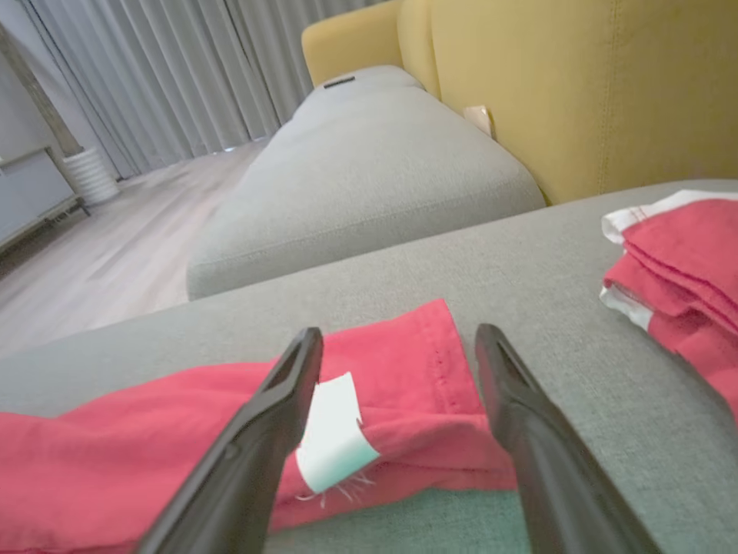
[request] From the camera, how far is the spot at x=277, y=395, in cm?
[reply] about 8.3 cm
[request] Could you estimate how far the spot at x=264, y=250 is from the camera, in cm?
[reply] about 55.4 cm
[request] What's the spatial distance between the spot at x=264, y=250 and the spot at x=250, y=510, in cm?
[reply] about 51.4 cm
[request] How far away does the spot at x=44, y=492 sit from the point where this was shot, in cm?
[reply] about 17.3 cm
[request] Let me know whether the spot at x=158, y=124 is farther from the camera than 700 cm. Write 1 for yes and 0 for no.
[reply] 0
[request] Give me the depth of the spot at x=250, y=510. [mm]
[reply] about 62 mm
